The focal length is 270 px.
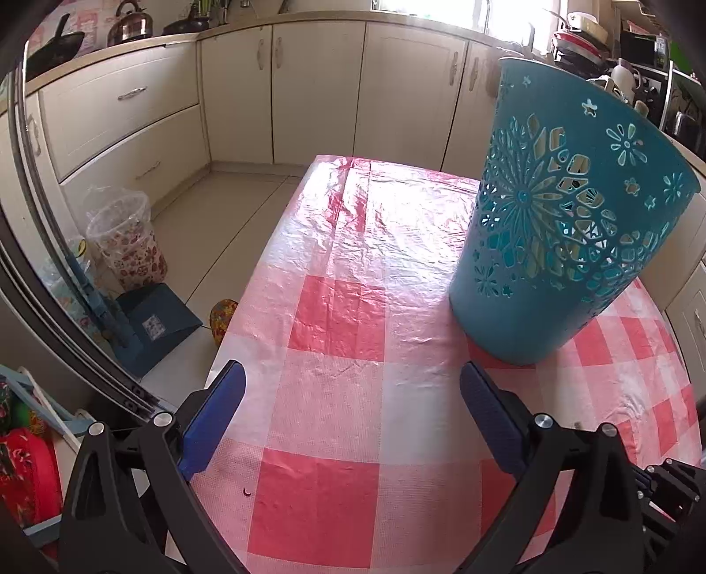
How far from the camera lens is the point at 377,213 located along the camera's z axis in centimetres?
24.2

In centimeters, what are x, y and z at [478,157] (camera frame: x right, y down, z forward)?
(51.2, -51.7, 91.6)

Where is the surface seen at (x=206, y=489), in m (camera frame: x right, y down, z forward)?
(-0.065, 0.091, 0.084)

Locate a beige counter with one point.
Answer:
(132, 47)

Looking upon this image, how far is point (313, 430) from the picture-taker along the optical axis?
0.116 metres

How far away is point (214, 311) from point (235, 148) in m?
0.918

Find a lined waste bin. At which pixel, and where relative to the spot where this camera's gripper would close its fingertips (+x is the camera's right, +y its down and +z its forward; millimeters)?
[125,243], offset (-595, -150, 395)

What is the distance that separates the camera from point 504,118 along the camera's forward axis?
0.302ft

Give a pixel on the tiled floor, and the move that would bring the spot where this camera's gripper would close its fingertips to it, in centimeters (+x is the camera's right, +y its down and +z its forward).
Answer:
[211,213], offset (-56.6, -33.3, 83.6)

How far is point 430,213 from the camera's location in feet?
0.838

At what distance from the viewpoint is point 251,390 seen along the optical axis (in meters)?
0.125

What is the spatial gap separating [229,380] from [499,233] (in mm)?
139

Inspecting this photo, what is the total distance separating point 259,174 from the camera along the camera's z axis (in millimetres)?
1176

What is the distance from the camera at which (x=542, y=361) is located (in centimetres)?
15.2

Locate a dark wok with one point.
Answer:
(54,51)

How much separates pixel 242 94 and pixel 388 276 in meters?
1.180

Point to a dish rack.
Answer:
(577, 40)

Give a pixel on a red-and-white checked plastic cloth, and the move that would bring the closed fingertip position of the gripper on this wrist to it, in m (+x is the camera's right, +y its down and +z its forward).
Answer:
(354, 273), offset (0.002, -0.044, 0.058)

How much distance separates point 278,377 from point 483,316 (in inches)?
4.73

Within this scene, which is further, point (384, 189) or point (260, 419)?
point (384, 189)

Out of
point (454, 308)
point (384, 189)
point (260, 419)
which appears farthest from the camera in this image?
point (384, 189)

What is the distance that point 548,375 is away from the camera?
0.145 m

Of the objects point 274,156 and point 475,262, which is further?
point 274,156
